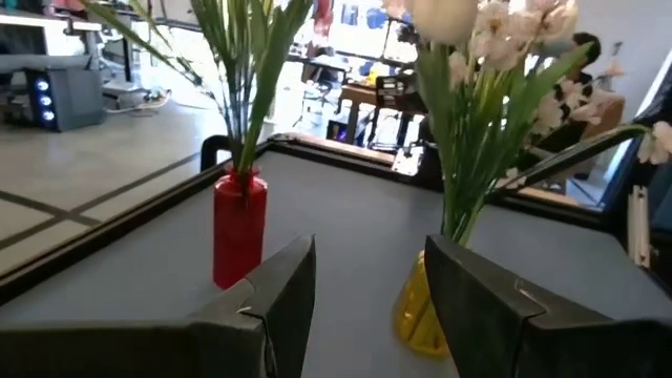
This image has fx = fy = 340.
The straight-line distance between the gripper tips and the yellow vase at (x=418, y=331) is 25.1 cm.
The gap between the jaw tips and the red vase at (x=238, y=210) is about 24.9 cm.
